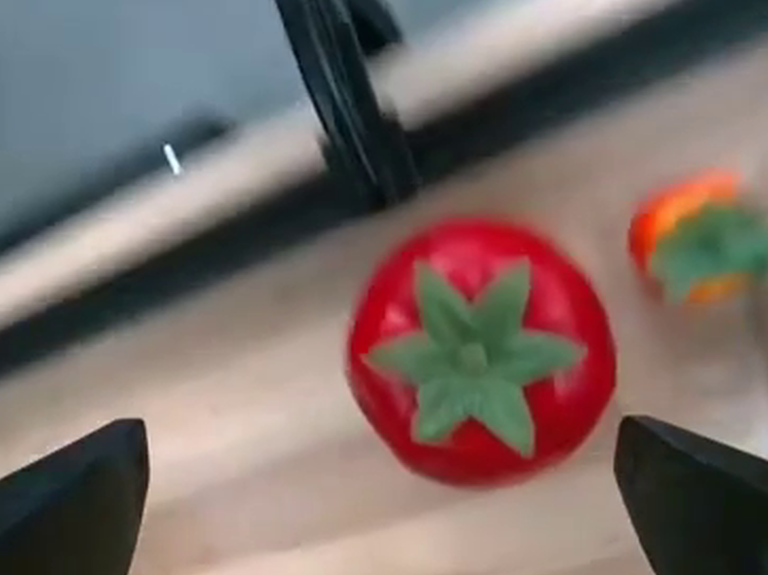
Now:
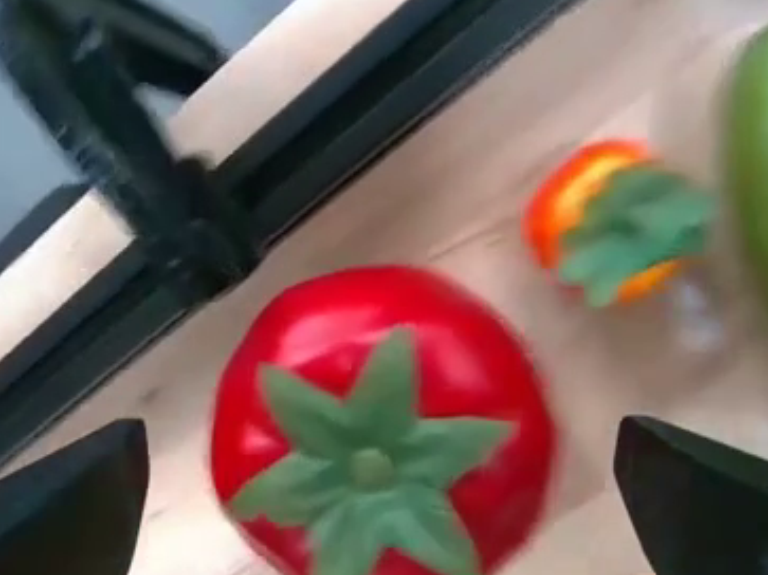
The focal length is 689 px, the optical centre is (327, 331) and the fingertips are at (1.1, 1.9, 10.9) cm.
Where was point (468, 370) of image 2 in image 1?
[563, 308]
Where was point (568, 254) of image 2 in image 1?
[658, 255]
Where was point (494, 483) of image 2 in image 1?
[560, 393]
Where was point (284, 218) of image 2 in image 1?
[436, 171]
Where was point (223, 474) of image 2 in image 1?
[361, 337]
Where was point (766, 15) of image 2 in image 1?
out of view
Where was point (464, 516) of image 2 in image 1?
[532, 410]
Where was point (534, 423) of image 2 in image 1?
[599, 362]
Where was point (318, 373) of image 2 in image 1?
[457, 279]
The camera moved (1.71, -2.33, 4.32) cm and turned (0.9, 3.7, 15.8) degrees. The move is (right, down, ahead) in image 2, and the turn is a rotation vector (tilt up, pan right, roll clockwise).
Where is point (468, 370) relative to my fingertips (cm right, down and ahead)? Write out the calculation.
Same point in image 1: (563, 308)
Lens distortion: small
Without the rotation = (563, 308) rotated by (-0.9, -3.7, -15.8) degrees = (501, 263)
Parallax in y = 263 - 370 = -107 px
Pixels from centre = 263 - 331 = -68 px
Depth = (focal length * move down - pixels from centre * move ahead) / parallax = (689 * (-2.33) - (-68) * 4.32) / (-107) = (-1605.37 - (-293.76)) / (-107) = -1311.61 / (-107) = 12.3 cm
Right of the camera = (x - centre x) * depth / focal length = (468 - 327) * 12.3 / 689 = 2.5 cm
Down from the camera = (y - centre y) * depth / focal length = (370 - 331) * 12.3 / 689 = 0.7 cm
From the fingertips = (right, down, depth) - fingertips = (2.5, 0.7, 12.3) - (1.1, 1.9, 10.9) = (1.4, -1.2, 1.4) cm
Between the fingers? no
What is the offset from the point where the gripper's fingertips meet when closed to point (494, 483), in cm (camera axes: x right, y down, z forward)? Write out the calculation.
Same point in image 1: (560, 393)
Lens distortion: small
Without the rotation = (560, 393) rotated by (-0.9, -3.7, -15.8) degrees = (521, 344)
Parallax in y = 344 - 483 = -139 px
Pixels from centre = 344 - 331 = 13 px
Depth = (focal length * move down - pixels from centre * move ahead) / parallax = (689 * (-2.33) - 13 * 4.32) / (-139) = (-1605.37 - 56.16) / (-139) = -1661.53 / (-139) = 12.0 cm
Right of the camera = (x - centre x) * depth / focal length = (494 - 327) * 12.0 / 689 = 2.9 cm
Down from the camera = (y - centre y) * depth / focal length = (483 - 331) * 12.0 / 689 = 2.6 cm
From the fingertips = (right, down, depth) - fingertips = (2.9, 2.6, 12.0) - (1.1, 1.9, 10.9) = (1.8, 0.7, 1.1) cm
Between the fingers? maybe
